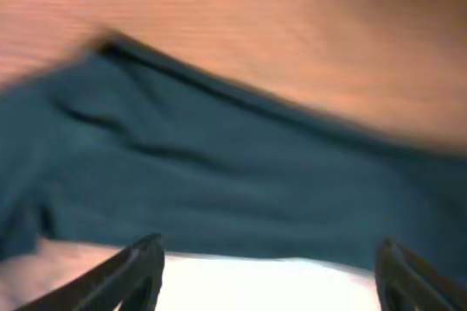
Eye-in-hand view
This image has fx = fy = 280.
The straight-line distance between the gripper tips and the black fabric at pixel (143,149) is 10.2in.
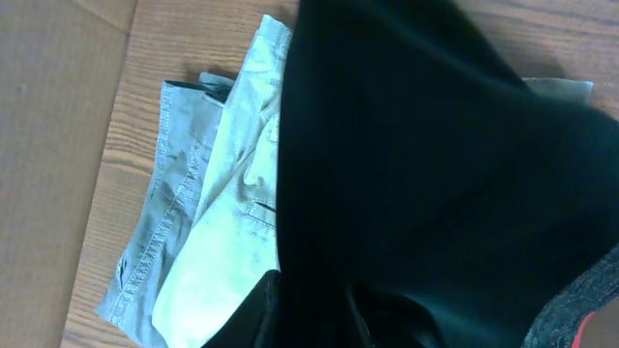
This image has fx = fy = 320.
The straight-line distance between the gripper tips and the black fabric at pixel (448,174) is 7.5in.
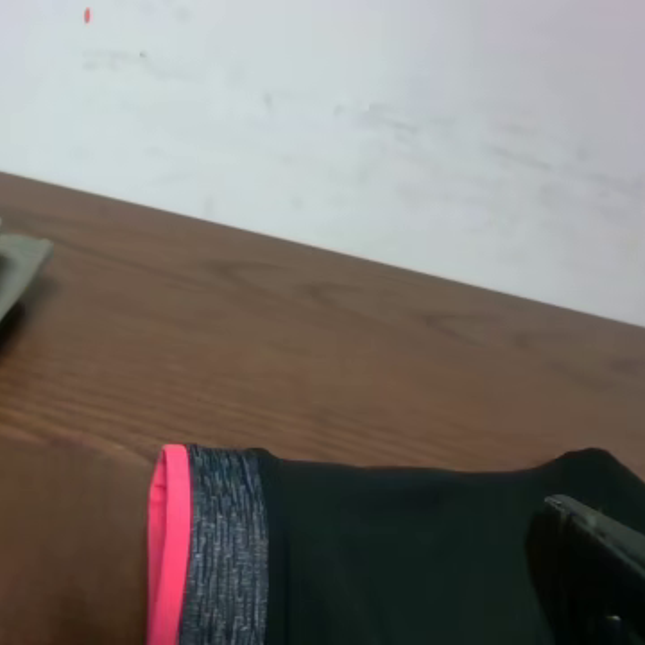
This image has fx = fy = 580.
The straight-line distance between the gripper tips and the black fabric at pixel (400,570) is 8.9in.
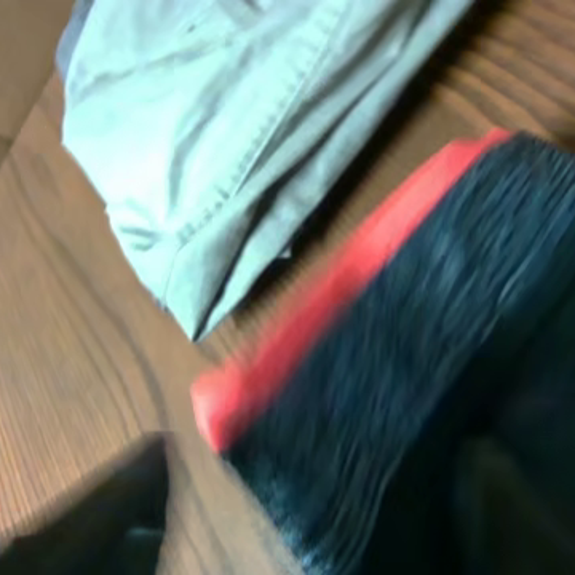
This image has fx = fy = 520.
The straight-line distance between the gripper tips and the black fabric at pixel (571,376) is 3.9in.
